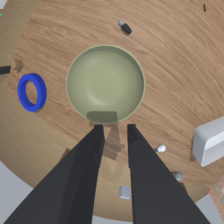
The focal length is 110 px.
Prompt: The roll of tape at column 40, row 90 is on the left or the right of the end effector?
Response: left

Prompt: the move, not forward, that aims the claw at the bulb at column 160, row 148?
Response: 0.106 meters to the right, 0.146 meters down

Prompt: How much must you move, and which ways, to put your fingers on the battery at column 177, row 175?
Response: 0.197 meters to the right, 0.280 meters down, 0.117 meters forward

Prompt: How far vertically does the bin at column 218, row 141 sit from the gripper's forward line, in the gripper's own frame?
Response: 0.168 meters down

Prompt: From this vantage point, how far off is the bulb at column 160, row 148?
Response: around 0.286 meters

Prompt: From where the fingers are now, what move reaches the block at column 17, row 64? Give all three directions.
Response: 0.283 meters to the left, 0.106 meters up, 0.134 meters forward

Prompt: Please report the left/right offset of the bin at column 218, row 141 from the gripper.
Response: 0.357 meters to the right

